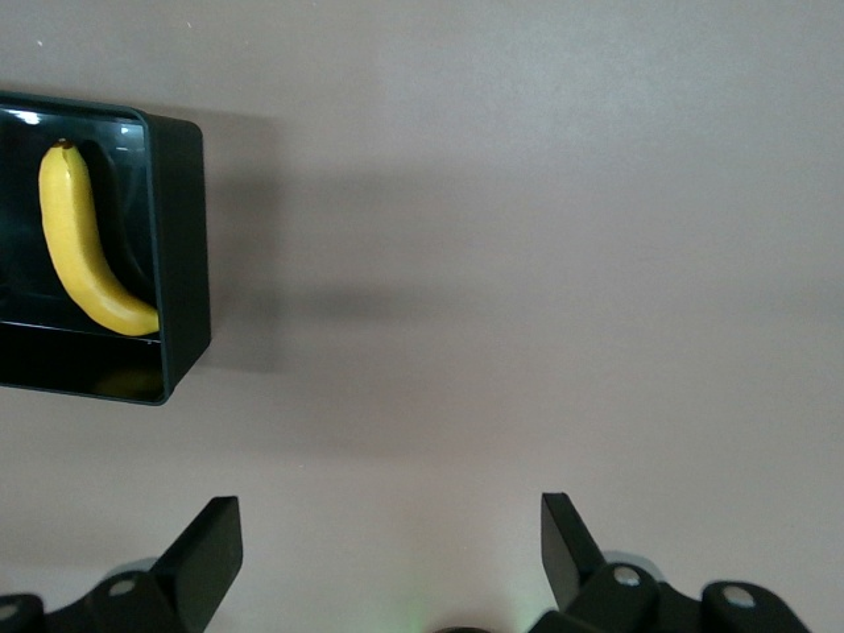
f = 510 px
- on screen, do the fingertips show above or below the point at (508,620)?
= above
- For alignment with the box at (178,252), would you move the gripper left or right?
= left
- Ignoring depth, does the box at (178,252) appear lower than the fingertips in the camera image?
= no
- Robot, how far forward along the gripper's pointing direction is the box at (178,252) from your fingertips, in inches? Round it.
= 11
